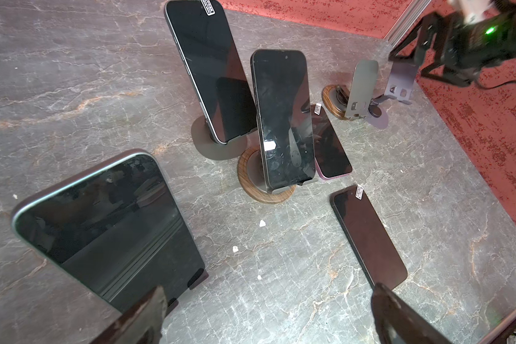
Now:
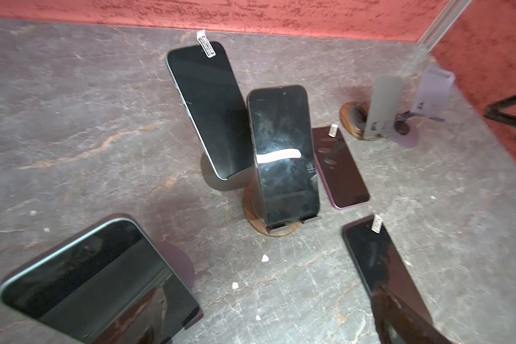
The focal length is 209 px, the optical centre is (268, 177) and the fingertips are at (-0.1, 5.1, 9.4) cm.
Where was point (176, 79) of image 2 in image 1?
[176, 33]
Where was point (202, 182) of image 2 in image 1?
[194, 151]
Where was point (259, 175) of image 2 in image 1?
[261, 137]
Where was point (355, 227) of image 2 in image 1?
[341, 194]
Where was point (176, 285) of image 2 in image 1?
[186, 238]
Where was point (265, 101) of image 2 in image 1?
[268, 62]
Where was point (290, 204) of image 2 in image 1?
[289, 167]
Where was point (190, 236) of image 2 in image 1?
[186, 203]
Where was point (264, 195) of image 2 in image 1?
[267, 156]
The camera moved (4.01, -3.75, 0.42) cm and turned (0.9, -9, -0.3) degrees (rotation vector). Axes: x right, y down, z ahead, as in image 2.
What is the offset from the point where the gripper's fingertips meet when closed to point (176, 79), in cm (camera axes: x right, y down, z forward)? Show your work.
In image 1: (176, 33)
Lens distortion: small
Without the rotation = (176, 33) rotated by (-0.9, 9, 0.3) degrees = (214, 45)
Shift in x = 214 - 176 = 38 px
Pixels from centre = 214 - 268 = -54 px
Depth = (focal length · move right - pixels from centre · move ahead) / shift = (209 · 4.01 - (-54) · 0.42) / 38 = (838.09 - (-22.68)) / 38 = 860.77 / 38 = 22.7 cm
Right of the camera ≈ -10.0 cm
Down from the camera ≈ -10.0 cm
From the fingertips = (right, down, depth) - fingertips = (-10.0, -10.0, 22.7) - (-0.1, 5.1, 9.4) = (-9.9, -15.1, 13.3) cm
Would the fingertips close on that exact spot? no
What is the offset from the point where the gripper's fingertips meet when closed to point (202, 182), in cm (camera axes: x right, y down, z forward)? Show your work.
In image 1: (194, 151)
Lens distortion: small
Without the rotation = (194, 151) rotated by (-0.9, 9, 0.3) degrees = (229, 155)
Shift in x = 229 - 202 = 27 px
Pixels from centre = 229 - 268 = -39 px
Depth = (focal length · move right - pixels from centre · move ahead) / shift = (209 · 4.01 - (-39) · 0.42) / 27 = (838.09 - (-16.38)) / 27 = 854.47 / 27 = 31.6 cm
Right of the camera = (x - centre x) · depth / focal length = (202 - 268) · 31.6 / 209 = -10.0 cm
Down from the camera = (y - centre y) · depth / focal length = (182 - 177) · 31.6 / 209 = 0.8 cm
From the fingertips = (right, down, depth) - fingertips = (-10.0, 0.8, 31.6) - (-0.1, 5.1, 9.4) = (-9.9, -4.3, 22.2) cm
Would the fingertips close on that exact spot? no
